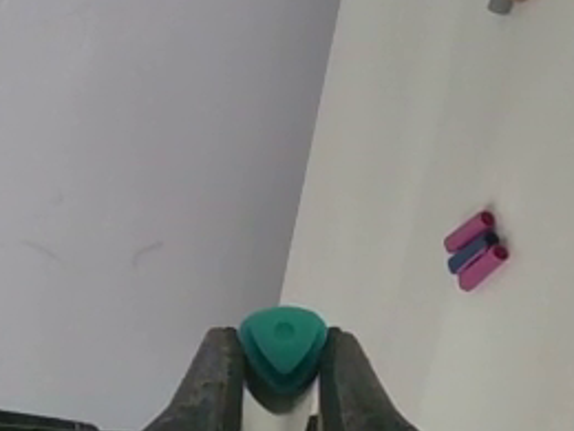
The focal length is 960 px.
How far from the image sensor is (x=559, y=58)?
1.690 ft

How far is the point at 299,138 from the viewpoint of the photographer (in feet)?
2.993

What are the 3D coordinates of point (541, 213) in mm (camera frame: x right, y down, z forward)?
(139, -1, 518)

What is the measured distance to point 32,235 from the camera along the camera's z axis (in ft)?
2.854

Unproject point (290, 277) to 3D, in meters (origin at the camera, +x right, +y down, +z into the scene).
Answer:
(0.003, 0.057, 0.875)

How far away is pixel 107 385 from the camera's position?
36.81 inches

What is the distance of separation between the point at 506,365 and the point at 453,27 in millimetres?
230

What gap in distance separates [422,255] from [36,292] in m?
0.409

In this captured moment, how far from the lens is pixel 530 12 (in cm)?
54.8

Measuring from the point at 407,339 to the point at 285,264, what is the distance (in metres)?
0.315

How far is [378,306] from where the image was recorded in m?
0.699

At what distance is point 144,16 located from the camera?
0.840 m

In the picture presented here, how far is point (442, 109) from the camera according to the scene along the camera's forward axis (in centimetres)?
63.7

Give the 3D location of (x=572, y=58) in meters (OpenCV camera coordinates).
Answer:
(0.151, -0.083, 0.504)

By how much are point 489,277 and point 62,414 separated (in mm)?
524

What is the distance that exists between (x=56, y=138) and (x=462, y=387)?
45.0 centimetres

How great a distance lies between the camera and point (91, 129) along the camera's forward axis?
85.6 centimetres
